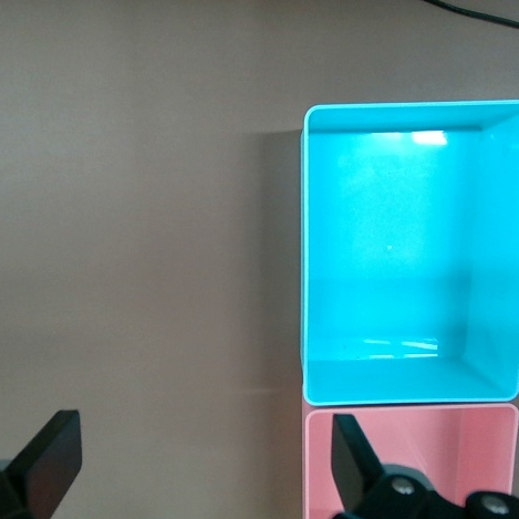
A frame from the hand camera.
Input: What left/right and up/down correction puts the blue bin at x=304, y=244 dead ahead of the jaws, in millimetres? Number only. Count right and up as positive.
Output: [84, 50]
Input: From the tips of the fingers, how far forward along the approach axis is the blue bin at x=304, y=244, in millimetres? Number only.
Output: 301
